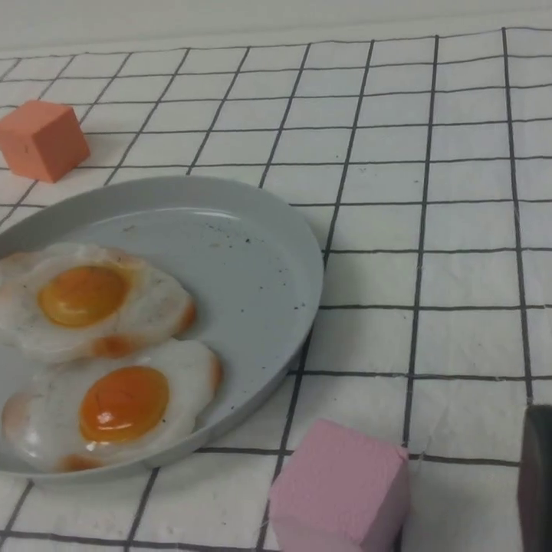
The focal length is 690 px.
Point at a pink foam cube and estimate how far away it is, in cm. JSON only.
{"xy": [337, 491], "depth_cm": 21.9}
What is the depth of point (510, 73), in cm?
46.4
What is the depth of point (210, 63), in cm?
51.9
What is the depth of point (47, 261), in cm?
34.3
